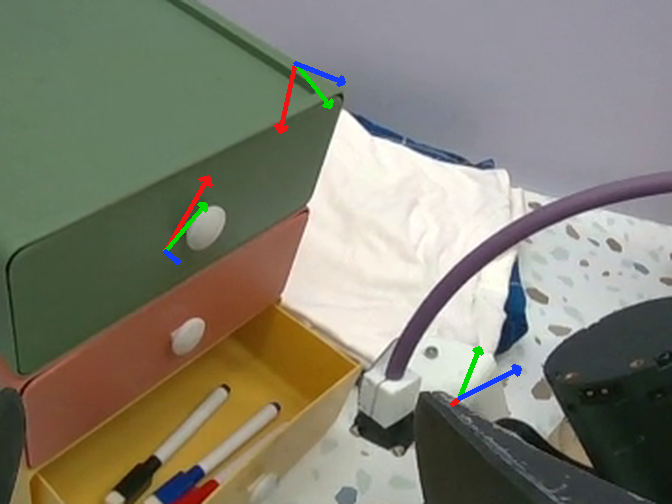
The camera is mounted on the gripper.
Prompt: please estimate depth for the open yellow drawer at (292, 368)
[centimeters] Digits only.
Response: 46.7

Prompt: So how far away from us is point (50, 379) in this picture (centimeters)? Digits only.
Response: 28.1

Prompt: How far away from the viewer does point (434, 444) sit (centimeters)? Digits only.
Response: 13.6

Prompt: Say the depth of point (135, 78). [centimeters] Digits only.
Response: 31.5

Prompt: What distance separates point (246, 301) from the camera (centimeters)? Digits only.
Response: 40.0

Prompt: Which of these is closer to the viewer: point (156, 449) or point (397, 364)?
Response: point (397, 364)

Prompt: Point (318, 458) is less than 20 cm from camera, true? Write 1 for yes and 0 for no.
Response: 0

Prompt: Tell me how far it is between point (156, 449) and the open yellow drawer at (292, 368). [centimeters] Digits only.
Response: 10.4

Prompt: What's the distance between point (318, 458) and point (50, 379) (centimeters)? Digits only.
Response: 21.6

